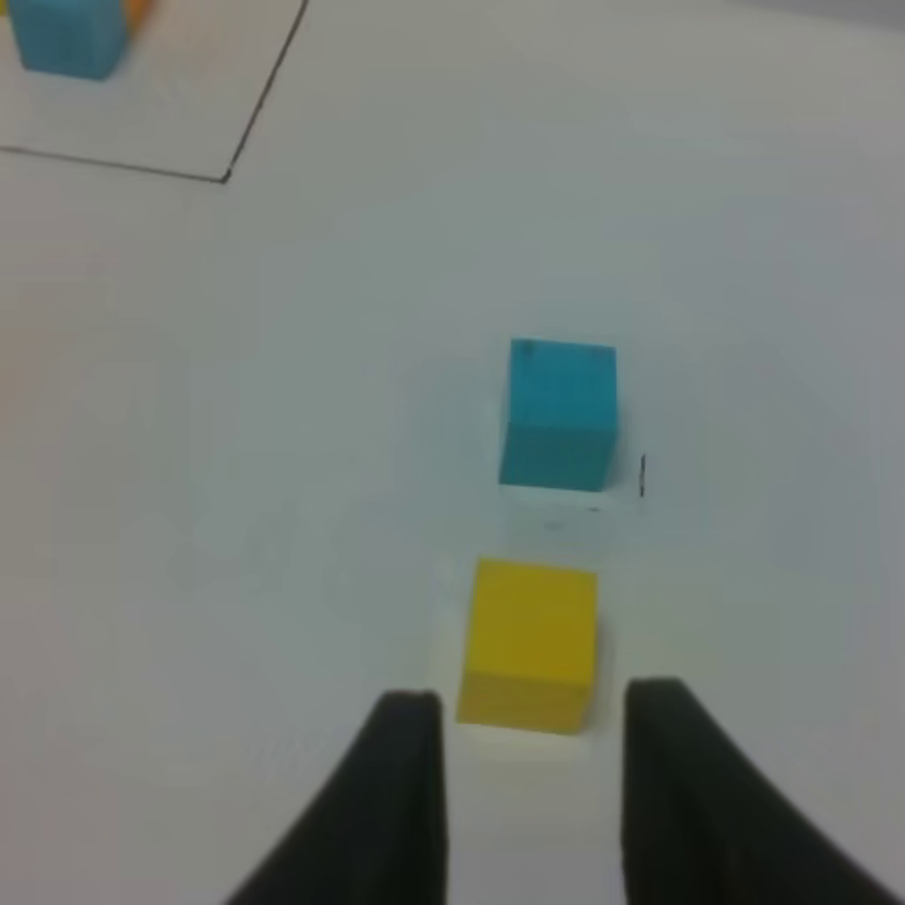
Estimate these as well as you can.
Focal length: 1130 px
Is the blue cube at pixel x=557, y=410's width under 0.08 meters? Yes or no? Yes
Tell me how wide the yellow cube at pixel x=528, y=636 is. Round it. Around 0.04 meters
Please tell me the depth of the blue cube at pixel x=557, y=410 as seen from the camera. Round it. Around 0.41 meters
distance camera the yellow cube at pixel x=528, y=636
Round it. Around 0.36 meters
